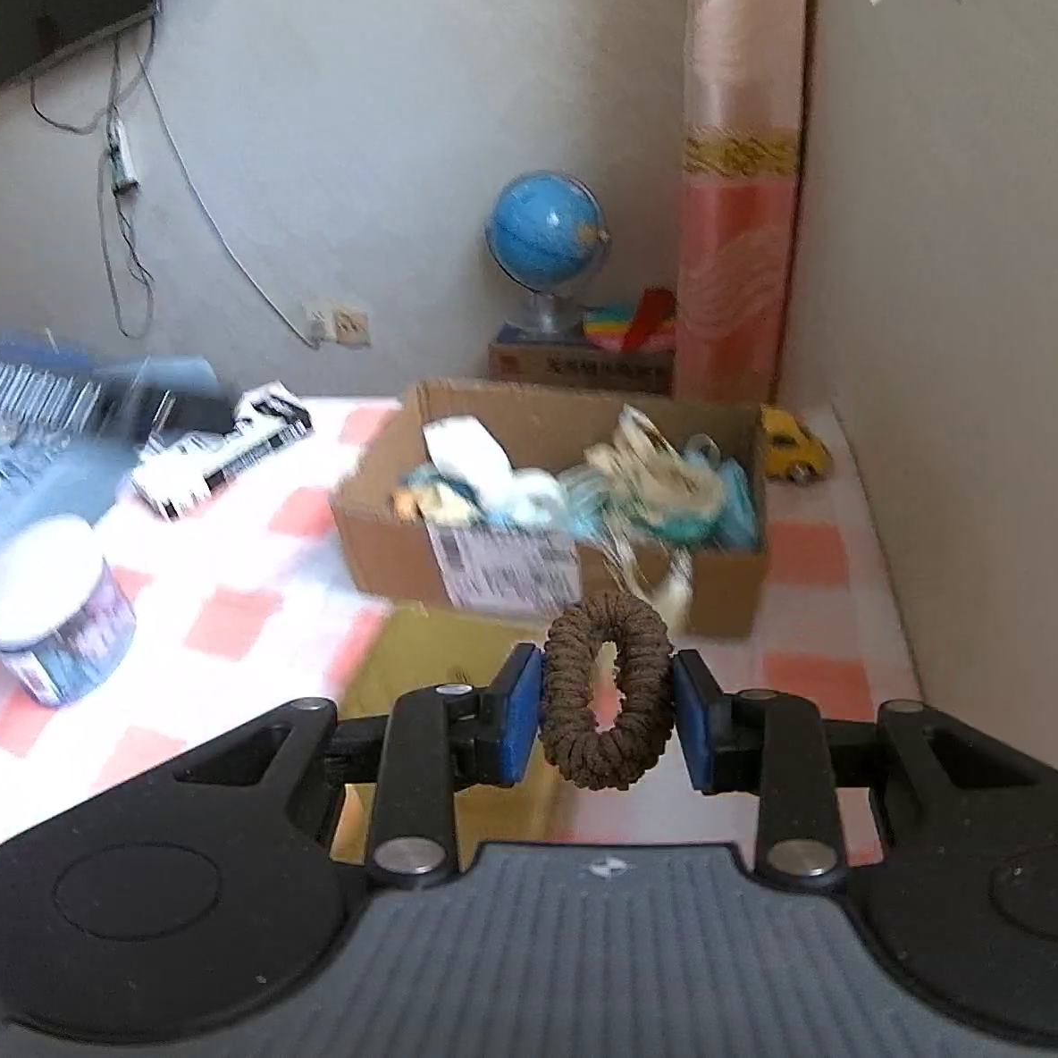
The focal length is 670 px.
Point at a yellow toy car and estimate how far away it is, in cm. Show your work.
Pixel: (797, 458)
Edges: (794, 418), (800, 484)
Span in the image = sqrt((800 - 794)**2 + (484 - 418)**2) = 66 px
Real span ~ 4.7 cm
Distance from the camera = focal length * real span / span in the image = 670 * 4.7 / 66 = 47.7 cm
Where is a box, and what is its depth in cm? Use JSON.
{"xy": [543, 426], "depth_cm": 43.2}
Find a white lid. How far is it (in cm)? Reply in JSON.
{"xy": [47, 567], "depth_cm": 27.9}
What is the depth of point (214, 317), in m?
1.374
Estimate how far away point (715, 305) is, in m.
0.850
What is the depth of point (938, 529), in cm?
32.1
